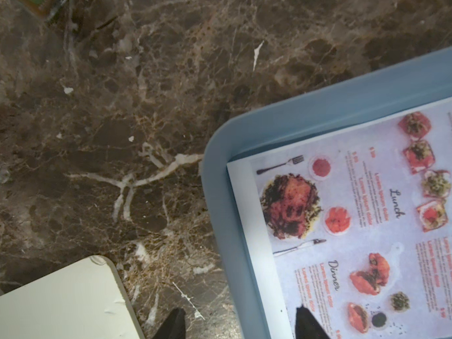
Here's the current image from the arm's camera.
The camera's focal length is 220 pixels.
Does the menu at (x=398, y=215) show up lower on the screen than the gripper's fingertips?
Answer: No.
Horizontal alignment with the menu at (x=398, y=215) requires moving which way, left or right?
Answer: Right.
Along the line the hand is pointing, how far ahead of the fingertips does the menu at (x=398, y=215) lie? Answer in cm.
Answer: 6 centimeters.
